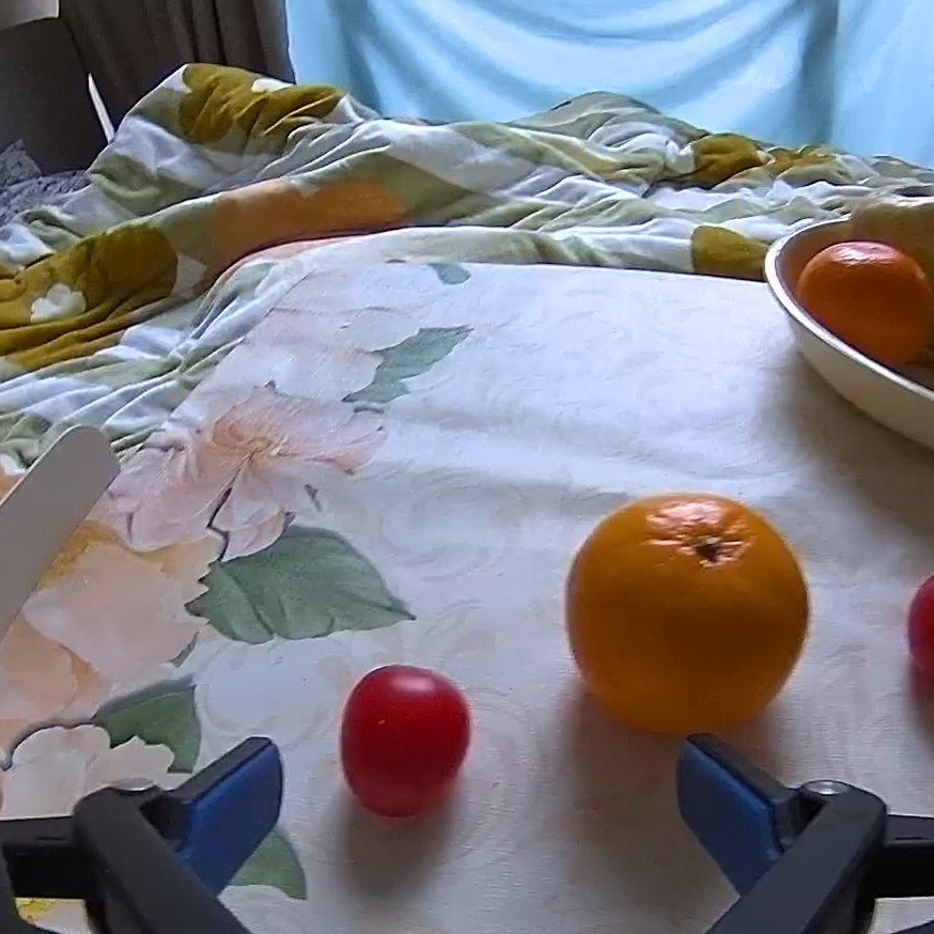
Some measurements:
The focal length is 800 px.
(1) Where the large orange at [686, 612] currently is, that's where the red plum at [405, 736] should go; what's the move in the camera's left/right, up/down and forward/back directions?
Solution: right by 5.9 cm, then up by 2.7 cm, then back by 0.8 cm
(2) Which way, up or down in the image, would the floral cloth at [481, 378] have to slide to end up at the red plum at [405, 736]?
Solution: down
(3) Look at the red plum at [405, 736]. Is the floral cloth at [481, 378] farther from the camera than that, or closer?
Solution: farther
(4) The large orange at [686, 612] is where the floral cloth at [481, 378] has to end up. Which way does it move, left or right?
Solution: right
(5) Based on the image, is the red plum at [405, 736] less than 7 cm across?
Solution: yep
